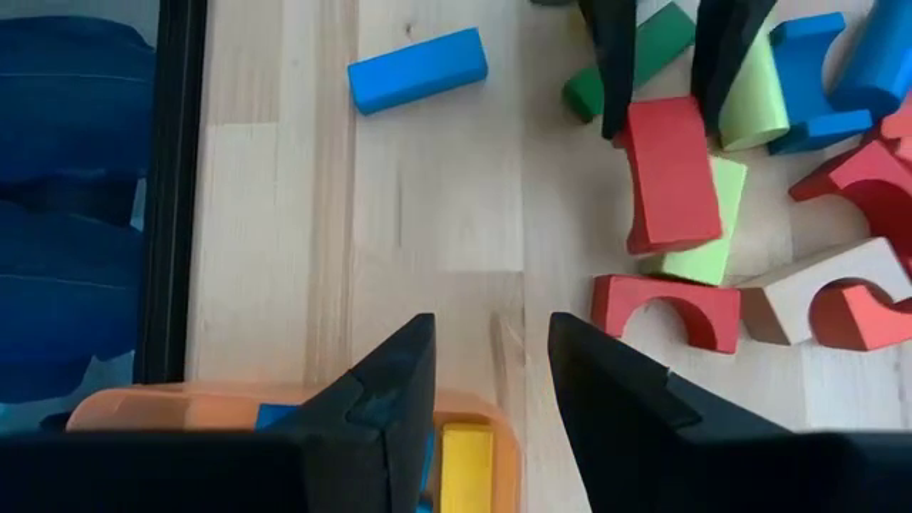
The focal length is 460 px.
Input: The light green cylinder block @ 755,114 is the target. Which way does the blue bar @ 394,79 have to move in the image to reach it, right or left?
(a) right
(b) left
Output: (a)
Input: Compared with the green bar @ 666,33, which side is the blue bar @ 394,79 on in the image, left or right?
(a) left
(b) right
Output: (a)
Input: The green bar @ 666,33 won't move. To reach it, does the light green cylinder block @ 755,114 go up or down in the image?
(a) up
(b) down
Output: (a)
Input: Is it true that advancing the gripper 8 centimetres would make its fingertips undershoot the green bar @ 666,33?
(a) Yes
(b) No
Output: (a)
